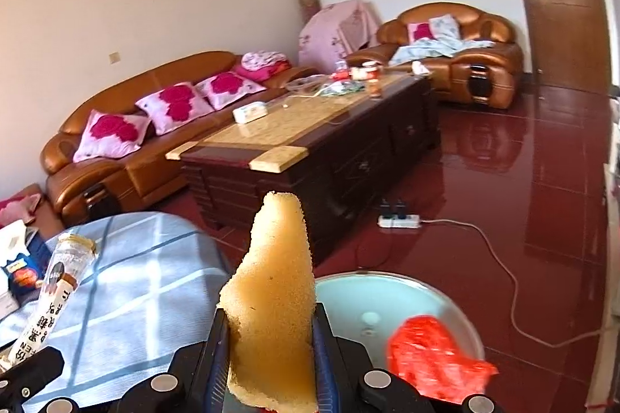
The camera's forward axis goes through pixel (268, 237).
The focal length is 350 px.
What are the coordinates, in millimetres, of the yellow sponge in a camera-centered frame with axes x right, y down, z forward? (1, 24, 116)
